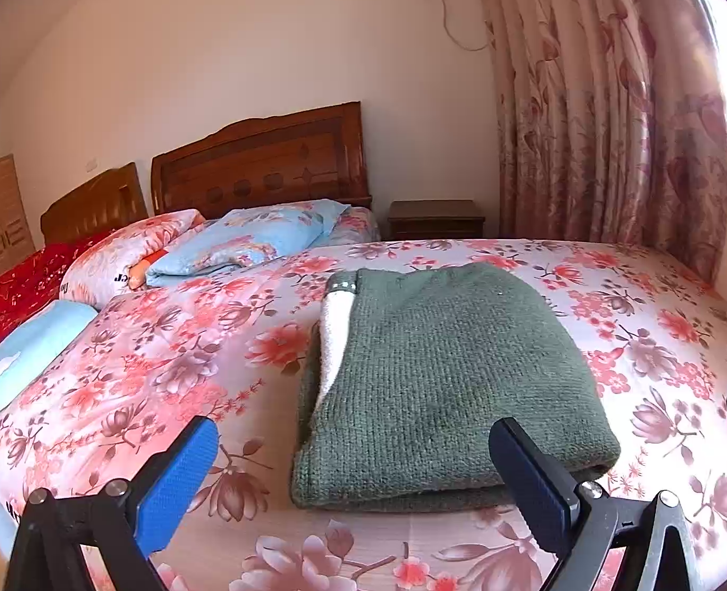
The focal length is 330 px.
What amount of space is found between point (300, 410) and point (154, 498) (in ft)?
0.481

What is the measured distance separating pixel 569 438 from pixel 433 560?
0.107 meters

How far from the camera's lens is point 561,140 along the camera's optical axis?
32.43 inches

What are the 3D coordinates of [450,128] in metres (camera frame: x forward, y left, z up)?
(1.571, -0.477, 0.926)

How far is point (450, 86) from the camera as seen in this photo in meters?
1.451

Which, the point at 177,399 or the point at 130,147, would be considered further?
the point at 130,147

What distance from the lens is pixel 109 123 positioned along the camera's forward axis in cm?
171.9

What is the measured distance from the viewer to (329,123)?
5.225 feet

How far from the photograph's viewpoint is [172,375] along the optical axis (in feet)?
1.024

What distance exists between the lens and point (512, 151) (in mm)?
1313

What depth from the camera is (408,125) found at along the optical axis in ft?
5.270

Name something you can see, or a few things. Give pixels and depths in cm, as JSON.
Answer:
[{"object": "blue folded quilt", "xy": [245, 240], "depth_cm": 98.2}, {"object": "floral bedspread", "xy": [172, 377], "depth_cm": 30.9}, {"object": "nightstand", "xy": [435, 218], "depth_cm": 149.8}, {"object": "wooden headboard", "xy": [262, 160], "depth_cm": 170.4}, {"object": "folded green knitted garment", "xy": [441, 377], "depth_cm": 18.8}]

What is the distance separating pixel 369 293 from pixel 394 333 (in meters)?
0.057

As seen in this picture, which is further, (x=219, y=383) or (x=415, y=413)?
(x=219, y=383)

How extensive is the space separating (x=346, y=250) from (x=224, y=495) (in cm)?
45.5

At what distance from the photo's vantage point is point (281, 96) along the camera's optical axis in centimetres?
160.1

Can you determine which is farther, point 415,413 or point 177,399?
point 177,399

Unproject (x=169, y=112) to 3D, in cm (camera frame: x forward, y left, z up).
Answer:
(167.9, 131.1, 129.9)
